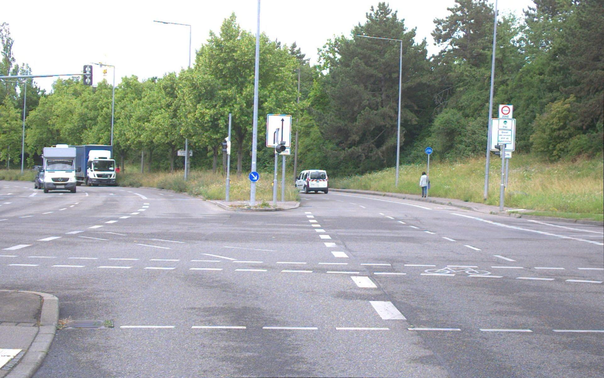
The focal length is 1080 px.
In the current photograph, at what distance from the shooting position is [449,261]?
18.9 metres

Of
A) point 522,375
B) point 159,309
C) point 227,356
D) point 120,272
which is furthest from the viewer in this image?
point 120,272

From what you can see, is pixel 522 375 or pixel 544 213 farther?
pixel 544 213

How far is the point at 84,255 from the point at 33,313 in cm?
827

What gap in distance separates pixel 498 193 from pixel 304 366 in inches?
1926

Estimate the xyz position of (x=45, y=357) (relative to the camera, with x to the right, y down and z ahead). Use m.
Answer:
(-2.01, 1.35, 8.51)

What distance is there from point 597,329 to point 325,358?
3.21 meters

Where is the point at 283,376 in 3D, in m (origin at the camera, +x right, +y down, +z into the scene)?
(-0.12, 1.41, 8.00)

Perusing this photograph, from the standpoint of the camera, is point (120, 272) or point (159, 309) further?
point (120, 272)

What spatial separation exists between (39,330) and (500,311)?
5.05 m

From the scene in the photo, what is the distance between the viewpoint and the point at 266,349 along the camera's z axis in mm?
9192

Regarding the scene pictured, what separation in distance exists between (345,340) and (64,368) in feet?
8.72

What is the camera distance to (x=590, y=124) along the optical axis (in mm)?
70530

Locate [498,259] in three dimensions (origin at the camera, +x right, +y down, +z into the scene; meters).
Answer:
(3.65, 1.35, 19.82)

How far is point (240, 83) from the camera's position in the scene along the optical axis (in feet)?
206

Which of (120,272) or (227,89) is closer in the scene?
(120,272)

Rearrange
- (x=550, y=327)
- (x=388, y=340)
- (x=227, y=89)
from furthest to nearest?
1. (x=227, y=89)
2. (x=550, y=327)
3. (x=388, y=340)

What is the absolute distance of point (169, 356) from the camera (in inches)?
350

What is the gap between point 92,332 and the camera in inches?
397

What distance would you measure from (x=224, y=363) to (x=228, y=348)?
2.21 ft

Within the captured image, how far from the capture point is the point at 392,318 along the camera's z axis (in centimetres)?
1109

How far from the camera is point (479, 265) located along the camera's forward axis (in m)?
18.2

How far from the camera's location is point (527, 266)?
710 inches
